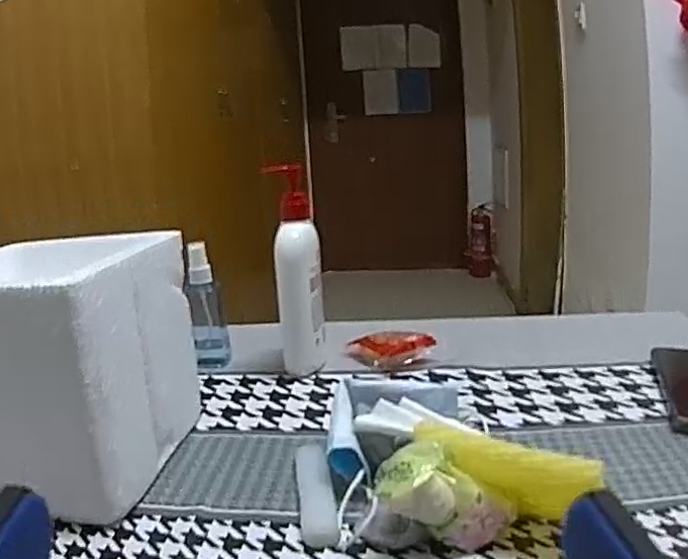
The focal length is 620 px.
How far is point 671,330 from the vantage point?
656mm

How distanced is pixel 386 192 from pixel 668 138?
282.1cm

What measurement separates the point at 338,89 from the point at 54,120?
2641mm

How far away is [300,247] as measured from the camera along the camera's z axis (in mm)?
572

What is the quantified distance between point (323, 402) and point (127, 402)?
20.5cm

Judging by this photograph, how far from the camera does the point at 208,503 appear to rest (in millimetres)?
385

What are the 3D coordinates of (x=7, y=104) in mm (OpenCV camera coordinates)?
(-985, -533, 1591)

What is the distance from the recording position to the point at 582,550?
97mm

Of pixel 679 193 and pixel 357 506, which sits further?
pixel 679 193

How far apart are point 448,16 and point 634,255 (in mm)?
2807

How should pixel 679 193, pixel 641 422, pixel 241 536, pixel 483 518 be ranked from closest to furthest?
pixel 483 518
pixel 241 536
pixel 641 422
pixel 679 193

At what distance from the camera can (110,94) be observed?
156.0 cm

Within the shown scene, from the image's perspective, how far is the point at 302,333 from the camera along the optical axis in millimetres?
585

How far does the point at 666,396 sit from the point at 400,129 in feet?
12.108

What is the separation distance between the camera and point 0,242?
5.594 ft

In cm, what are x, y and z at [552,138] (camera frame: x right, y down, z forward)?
(100.1, -67.8, 281.0)

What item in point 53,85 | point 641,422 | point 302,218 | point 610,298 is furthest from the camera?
point 610,298

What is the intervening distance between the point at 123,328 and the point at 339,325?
0.393m

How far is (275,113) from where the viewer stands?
10.278ft

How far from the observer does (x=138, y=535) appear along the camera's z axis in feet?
1.148

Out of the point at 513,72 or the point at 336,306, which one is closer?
the point at 513,72

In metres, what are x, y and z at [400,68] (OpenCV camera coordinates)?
(0.381, -1.388, 3.905)
